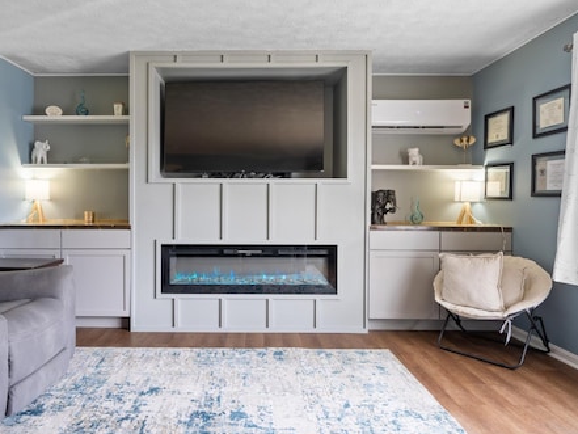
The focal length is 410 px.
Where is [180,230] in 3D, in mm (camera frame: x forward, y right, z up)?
(3421, -939, -110)

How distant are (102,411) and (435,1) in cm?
311

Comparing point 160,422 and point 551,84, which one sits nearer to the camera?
point 160,422

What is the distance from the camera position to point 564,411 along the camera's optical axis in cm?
236

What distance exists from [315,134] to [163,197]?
144 cm

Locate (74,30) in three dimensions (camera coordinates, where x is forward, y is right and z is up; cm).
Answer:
(288, -162, 140)

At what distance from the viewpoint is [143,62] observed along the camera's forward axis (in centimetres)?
336

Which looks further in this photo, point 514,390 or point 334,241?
point 334,241

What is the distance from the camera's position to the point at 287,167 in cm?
360

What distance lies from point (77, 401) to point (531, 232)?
3.41 m

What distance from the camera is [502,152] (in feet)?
12.4

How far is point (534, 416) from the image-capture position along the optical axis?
2.29m

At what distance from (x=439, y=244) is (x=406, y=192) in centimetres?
74

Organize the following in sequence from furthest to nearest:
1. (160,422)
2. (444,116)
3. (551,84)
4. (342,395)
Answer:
1. (444,116)
2. (551,84)
3. (342,395)
4. (160,422)

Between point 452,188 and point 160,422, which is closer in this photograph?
point 160,422

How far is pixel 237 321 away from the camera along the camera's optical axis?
348 cm

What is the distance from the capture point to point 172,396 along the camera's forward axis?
2255 millimetres

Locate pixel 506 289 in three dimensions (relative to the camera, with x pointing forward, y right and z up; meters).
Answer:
(3.24, 1.61, -0.53)

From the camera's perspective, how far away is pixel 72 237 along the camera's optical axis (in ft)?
11.1

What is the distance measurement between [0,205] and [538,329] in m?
4.52

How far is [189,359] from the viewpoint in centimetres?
281

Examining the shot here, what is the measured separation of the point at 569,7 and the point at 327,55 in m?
1.66

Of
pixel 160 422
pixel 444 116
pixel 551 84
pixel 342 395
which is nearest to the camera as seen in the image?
pixel 160 422
